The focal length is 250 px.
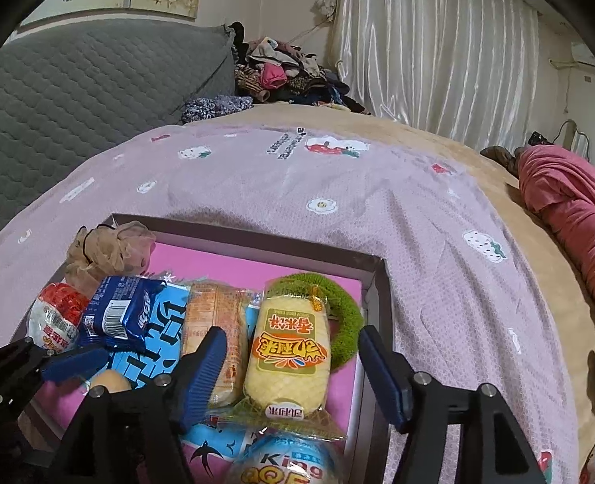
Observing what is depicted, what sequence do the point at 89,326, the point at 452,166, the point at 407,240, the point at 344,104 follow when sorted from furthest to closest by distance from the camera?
the point at 344,104 > the point at 452,166 > the point at 407,240 > the point at 89,326

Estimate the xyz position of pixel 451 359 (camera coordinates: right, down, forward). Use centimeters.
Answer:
(12.0, 8.7, 14.6)

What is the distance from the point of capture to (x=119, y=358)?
132mm

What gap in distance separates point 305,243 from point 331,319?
0.069 m

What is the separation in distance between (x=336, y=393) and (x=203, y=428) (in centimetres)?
8.7

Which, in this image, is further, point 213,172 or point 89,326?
point 213,172

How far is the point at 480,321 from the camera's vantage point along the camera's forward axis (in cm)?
17.3

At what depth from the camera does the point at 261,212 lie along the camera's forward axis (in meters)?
0.274

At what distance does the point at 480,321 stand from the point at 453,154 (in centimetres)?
83.7

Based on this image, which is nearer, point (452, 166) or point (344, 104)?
point (452, 166)

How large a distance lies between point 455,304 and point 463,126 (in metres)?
2.506

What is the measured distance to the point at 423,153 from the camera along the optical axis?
1.950 ft

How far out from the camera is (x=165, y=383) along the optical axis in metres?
0.066

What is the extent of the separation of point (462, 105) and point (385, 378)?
2627 mm

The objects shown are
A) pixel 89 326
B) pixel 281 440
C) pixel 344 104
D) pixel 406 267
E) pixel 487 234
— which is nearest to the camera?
pixel 281 440

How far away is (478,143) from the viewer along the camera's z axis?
1850 millimetres

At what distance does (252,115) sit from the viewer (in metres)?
0.898

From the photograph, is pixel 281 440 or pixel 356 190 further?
pixel 356 190

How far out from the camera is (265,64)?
130.2cm

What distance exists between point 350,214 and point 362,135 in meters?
0.547

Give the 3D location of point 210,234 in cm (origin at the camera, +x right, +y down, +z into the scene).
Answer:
(-8.2, -0.8, 22.2)

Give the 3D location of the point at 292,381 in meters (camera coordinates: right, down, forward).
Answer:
(-0.002, 0.060, 0.094)

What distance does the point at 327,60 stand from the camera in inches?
70.97
